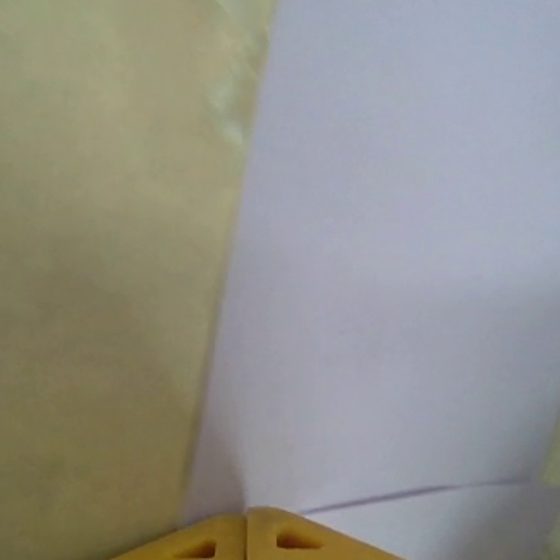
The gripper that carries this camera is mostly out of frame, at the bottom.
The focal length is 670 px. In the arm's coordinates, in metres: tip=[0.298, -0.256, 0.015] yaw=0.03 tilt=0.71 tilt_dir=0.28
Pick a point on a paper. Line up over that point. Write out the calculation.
Paper: at (473, 48)
Spot straight below the gripper: (236, 535)
Error right in the image ≈ 0.042 m
Error up in the image ≈ 0.067 m
Image right, in the arm's axes = (cos(yaw), sin(yaw)) = (cos(0.03), sin(0.03)) = (1.000, 0.030)
Image up, in the arm's axes = (-sin(yaw), cos(yaw)) = (-0.030, 1.000)
Move = error right * image right + error up * image up = 0.042 * (1.000, 0.030) + 0.067 * (-0.030, 1.000) = (0.040, 0.068) m
New position = tip + move = (0.298, -0.256) + (0.040, 0.068) = (0.338, -0.188) m
Distance to move = sqrt(0.040^2 + 0.068^2) = 0.079 m
Already lined up (within 0.02 m)? 0.079 >= 0.02, so no
